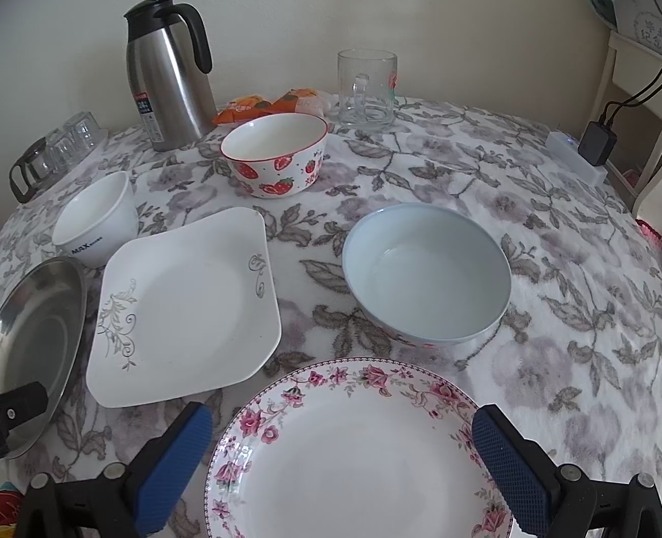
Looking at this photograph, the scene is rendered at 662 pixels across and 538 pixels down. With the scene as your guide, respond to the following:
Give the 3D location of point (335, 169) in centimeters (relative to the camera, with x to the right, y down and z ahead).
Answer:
(0.5, -11.7, 35.5)

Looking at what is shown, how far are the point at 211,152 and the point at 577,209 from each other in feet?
1.638

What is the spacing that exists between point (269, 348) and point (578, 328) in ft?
0.848

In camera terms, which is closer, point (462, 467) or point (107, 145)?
point (462, 467)

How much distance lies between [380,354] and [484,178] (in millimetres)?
264

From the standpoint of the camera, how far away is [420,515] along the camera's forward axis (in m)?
0.140

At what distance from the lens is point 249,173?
0.946 feet

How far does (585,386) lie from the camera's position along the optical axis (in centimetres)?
17.6

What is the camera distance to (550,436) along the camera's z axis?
15.8 cm

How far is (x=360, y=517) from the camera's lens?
0.467ft

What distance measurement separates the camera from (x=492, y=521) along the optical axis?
0.120 m

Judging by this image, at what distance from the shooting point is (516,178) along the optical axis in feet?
1.123

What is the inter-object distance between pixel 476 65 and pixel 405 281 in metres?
0.517

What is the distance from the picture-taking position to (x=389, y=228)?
9.12 inches

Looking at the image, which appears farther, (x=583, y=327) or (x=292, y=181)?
(x=292, y=181)

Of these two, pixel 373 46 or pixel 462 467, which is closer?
pixel 462 467

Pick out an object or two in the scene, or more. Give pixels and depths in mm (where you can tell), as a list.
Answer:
- charger (599, 140)
- glass mug (366, 88)
- strawberry bowl (276, 158): 272 mm
- flower-rimmed plate (359, 484): 156 mm
- steel thermos jug (165, 72): 355 mm
- round table (562, 271): 248 mm

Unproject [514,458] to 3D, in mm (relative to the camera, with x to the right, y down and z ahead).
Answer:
(52, 51, 64)
